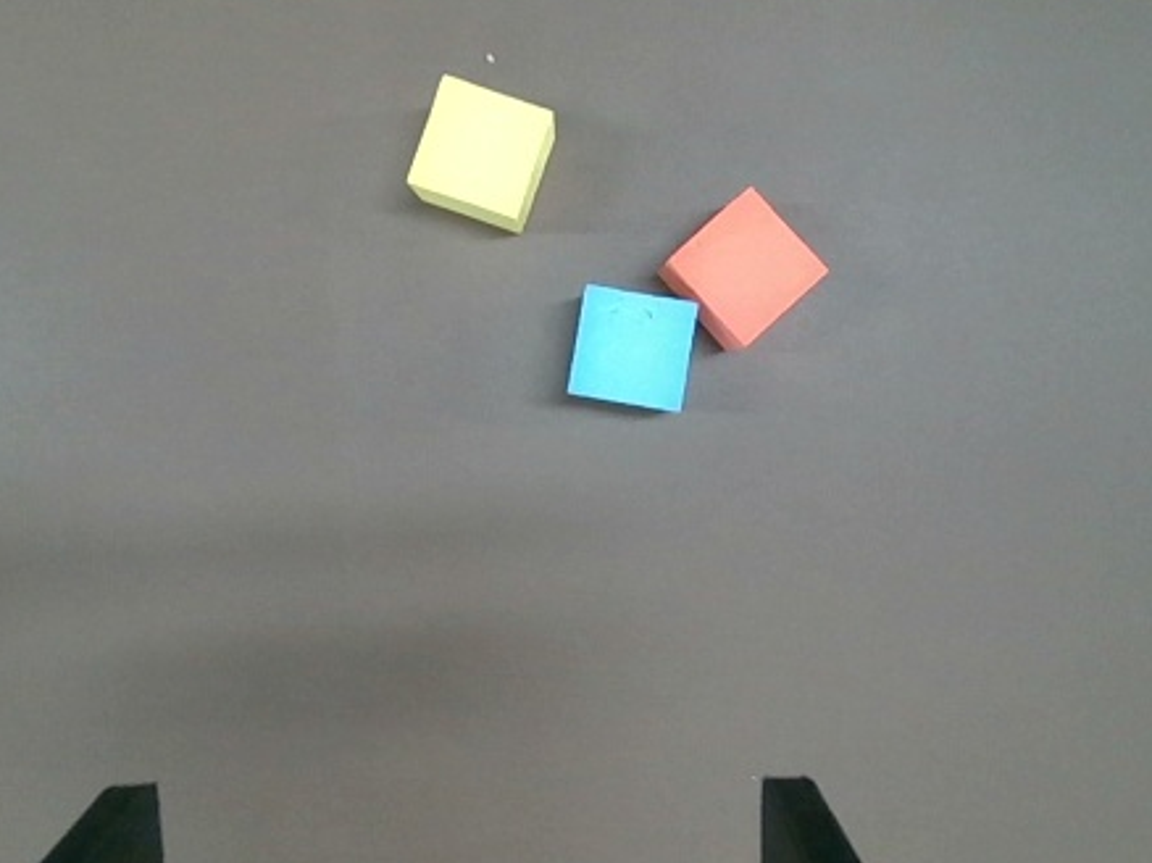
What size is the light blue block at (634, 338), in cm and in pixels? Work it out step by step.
Real size ≈ 5.8 cm
Opposite edges: (624, 404), (642, 295)
Size in the image = sqrt((642 - 624)^2 + (404 - 295)^2) = 110 px
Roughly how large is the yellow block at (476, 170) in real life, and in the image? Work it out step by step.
Real size ≈ 6.4 cm
Opposite edges: (462, 212), (502, 95)
Size in the image = sqrt((502 - 462)^2 + (212 - 95)^2) = 124 px
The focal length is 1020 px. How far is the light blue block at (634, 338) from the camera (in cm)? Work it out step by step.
Depth = focal length * real size / size in the image = 1020 * 5.8 / 110 = 53.8 cm
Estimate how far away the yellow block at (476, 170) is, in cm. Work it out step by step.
Depth = focal length * real size / size in the image = 1020 * 6.4 / 124 = 52.6 cm
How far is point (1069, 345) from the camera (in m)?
0.587
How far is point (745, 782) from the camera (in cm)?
60.5
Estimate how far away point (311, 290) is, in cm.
60.3
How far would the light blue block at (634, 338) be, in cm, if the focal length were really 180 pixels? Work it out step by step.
Depth = focal length * real size / size in the image = 180 * 5.8 / 110 = 9.5 cm
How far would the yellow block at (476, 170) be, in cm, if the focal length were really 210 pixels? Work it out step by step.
Depth = focal length * real size / size in the image = 210 * 6.4 / 124 = 10.8 cm
